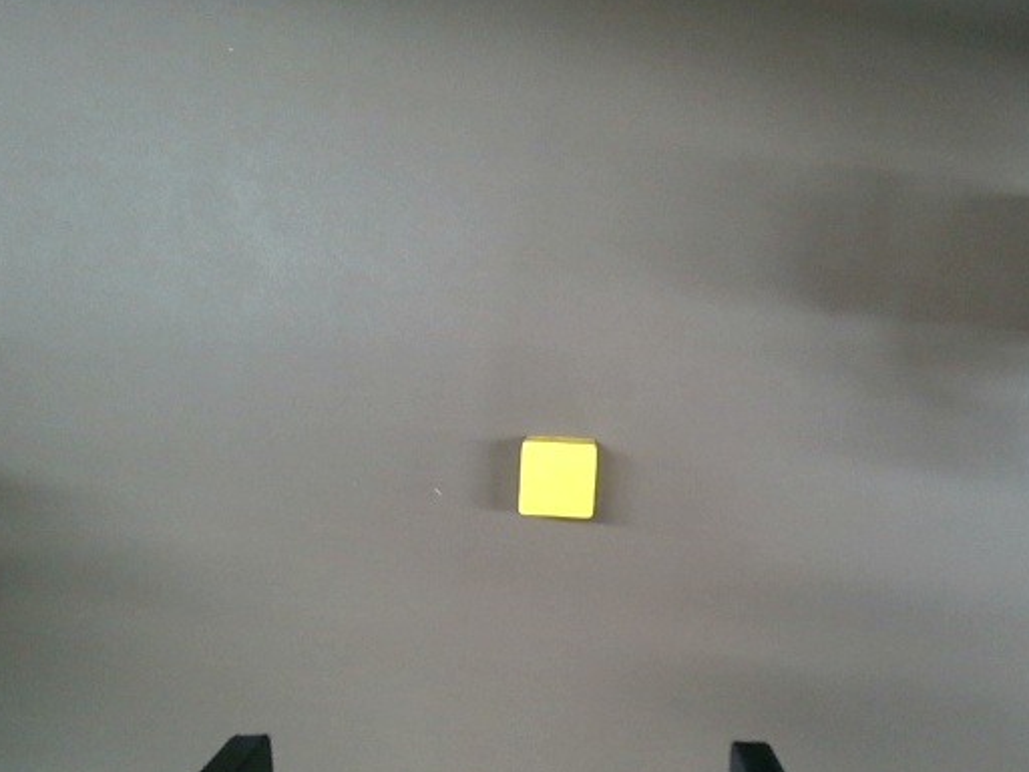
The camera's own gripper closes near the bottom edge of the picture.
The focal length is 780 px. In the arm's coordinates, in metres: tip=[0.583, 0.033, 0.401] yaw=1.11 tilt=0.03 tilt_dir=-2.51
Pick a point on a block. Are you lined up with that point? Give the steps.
Block: at (557, 481)
Spot straight below the gripper: (555, 514)
Gap right in the image ≈ 0.003 m
Gap up in the image ≈ 0.021 m
Image right, in the arm's axes = (cos(yaw), sin(yaw)) = (cos(1.11), sin(1.11)) = (0.445, 0.896)
Image up, in the arm's axes = (-sin(yaw), cos(yaw)) = (-0.896, 0.445)
Move = gap right × image right + gap up × image up = 0.003 × (0.445, 0.896) + 0.021 × (-0.896, 0.445) = (-0.017, 0.012) m
New position = tip + move = (0.583, 0.033) + (-0.017, 0.012) = (0.566, 0.045) m
Distance to move = √((-0.017)² + 0.012²) = 0.021 m
Lined up (within 0.02 m)? 0.021 ≥ 0.02, so no
